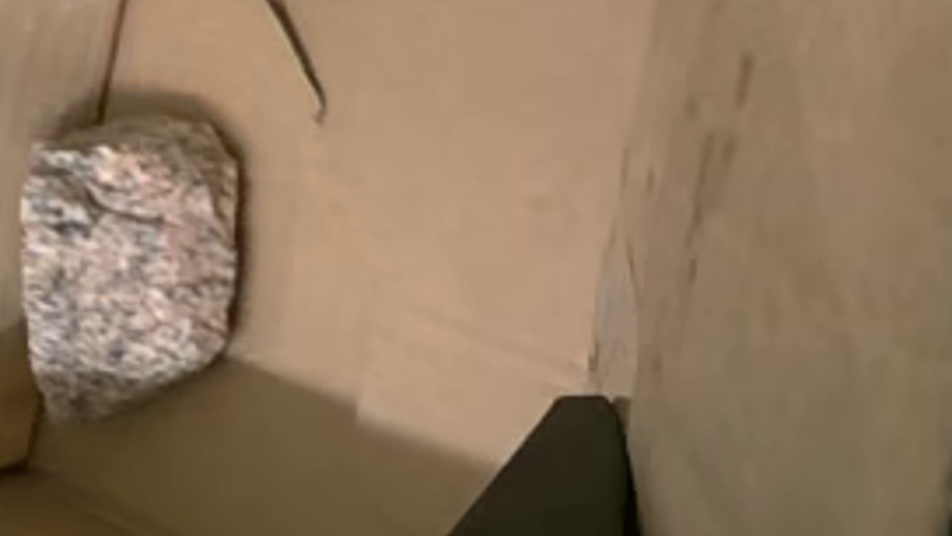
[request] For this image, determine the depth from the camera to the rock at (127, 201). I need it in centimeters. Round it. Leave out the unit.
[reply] 26
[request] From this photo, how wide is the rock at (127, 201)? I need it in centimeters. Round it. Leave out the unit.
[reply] 4
